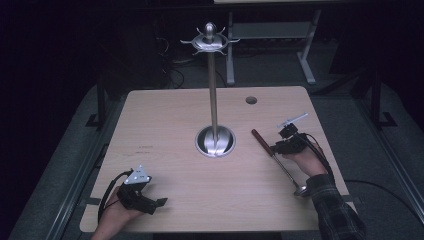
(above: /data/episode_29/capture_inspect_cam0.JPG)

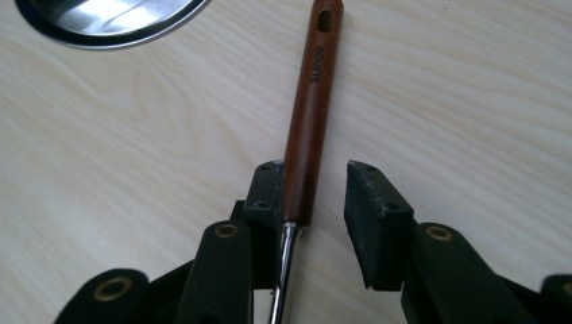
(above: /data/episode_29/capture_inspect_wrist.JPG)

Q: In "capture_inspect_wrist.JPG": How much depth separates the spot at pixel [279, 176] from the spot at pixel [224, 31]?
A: The difference in camera distance, the spot at pixel [224, 31] minus the spot at pixel [279, 176], is 8.8 cm.
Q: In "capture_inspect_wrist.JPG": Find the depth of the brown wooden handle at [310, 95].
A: The distance between the lens and the brown wooden handle at [310, 95] is 14.9 cm.
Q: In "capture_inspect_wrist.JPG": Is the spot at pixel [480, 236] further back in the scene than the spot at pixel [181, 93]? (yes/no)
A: No.
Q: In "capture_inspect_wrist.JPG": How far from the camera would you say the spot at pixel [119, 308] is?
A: The image puts the spot at pixel [119, 308] at a depth of 5.0 cm.
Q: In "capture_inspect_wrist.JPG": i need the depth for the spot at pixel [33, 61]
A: The camera is separated from the spot at pixel [33, 61] by 18.2 cm.
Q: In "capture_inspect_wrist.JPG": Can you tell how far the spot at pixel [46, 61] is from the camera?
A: The depth of the spot at pixel [46, 61] is 18.2 cm.
